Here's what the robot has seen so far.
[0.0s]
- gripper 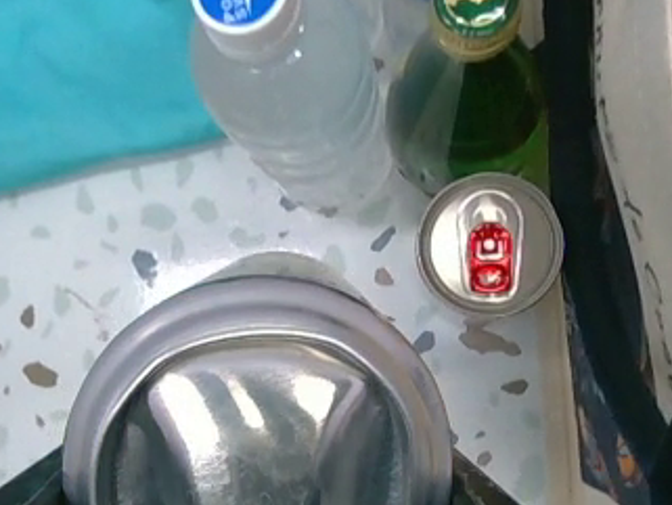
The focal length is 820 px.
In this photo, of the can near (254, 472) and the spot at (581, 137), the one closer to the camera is the can near (254, 472).
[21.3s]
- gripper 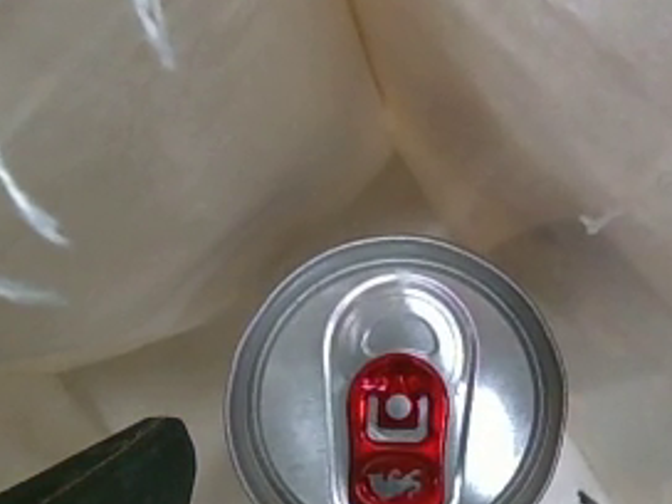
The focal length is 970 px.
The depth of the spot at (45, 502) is 0.111 m.
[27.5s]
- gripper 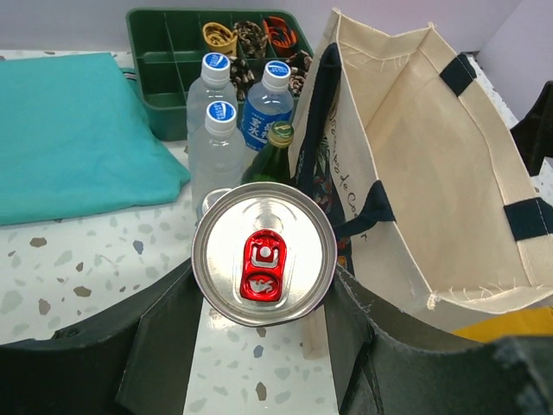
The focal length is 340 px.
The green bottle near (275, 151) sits 0.384 m from the camera.
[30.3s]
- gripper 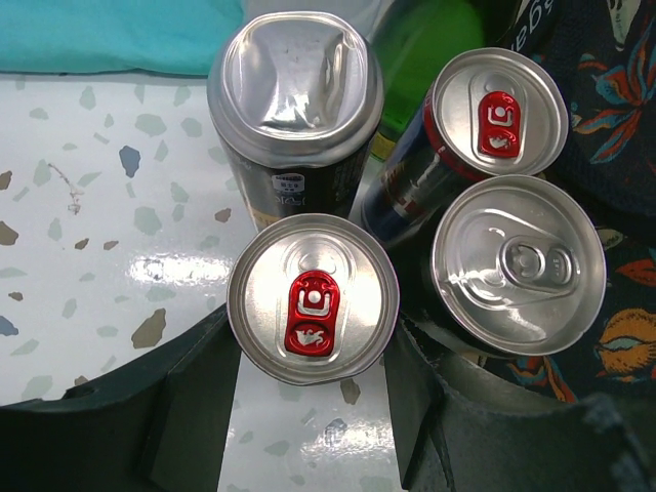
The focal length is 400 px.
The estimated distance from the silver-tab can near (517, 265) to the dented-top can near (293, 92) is 0.082 m.
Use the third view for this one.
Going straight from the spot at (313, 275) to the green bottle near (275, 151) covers 0.280 m.
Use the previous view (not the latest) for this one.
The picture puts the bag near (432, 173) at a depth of 0.416 m.
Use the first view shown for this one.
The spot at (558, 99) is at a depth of 0.304 m.
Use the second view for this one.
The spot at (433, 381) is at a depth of 0.146 m.
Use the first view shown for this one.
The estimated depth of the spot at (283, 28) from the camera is 0.244 m.
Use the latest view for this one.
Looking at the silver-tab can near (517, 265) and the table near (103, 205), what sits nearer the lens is the silver-tab can.
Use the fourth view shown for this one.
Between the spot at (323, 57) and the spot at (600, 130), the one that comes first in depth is the spot at (323, 57).
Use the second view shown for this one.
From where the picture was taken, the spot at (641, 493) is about 0.253 m away.
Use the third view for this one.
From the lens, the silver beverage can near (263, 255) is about 0.117 m away.
